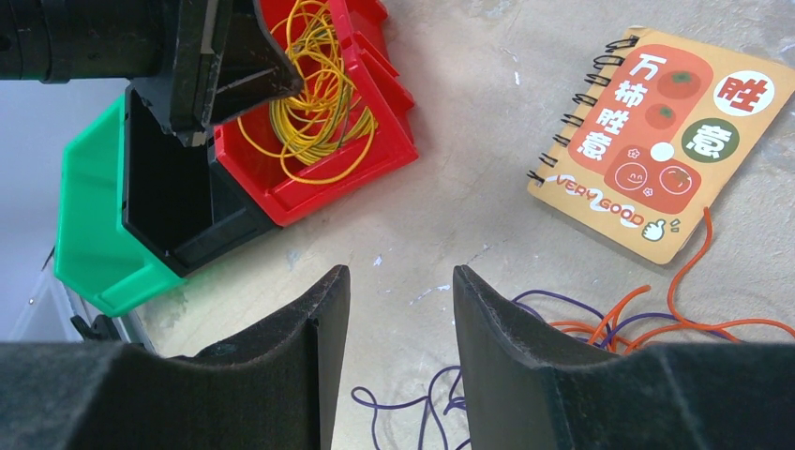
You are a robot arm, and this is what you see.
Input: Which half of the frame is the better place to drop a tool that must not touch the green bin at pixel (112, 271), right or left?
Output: right
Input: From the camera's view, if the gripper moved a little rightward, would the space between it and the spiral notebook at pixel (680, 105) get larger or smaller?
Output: smaller
